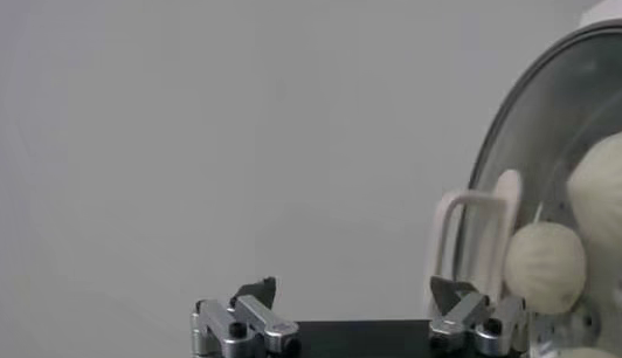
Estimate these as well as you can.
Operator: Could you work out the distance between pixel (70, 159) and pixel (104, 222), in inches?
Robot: 4.4 in
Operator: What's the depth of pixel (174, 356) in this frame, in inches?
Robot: 22.7 in
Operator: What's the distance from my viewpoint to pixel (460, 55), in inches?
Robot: 21.6 in
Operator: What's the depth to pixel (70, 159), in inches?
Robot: 24.0 in
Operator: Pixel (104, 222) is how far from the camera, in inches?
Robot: 23.5 in
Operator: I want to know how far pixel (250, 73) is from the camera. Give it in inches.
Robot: 22.7 in
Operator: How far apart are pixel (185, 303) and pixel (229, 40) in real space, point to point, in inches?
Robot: 15.6 in
